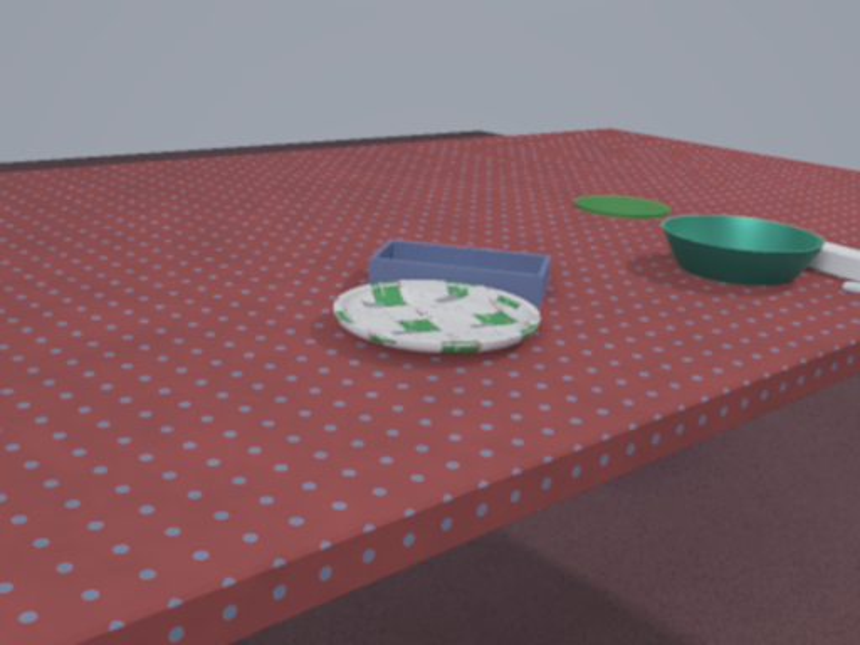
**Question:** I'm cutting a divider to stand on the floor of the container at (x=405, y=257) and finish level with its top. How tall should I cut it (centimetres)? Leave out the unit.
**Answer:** 1.9

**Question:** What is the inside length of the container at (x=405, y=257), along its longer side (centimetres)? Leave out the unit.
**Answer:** 12.0

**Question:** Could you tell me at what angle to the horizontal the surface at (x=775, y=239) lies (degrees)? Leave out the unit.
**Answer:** 61

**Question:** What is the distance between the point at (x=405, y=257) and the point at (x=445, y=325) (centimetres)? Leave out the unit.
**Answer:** 14.5

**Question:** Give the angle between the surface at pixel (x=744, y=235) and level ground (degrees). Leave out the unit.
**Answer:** 61

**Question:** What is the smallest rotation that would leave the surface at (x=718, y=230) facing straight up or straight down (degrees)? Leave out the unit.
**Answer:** 61

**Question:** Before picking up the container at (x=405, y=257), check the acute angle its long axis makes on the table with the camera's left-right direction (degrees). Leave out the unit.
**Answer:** 11

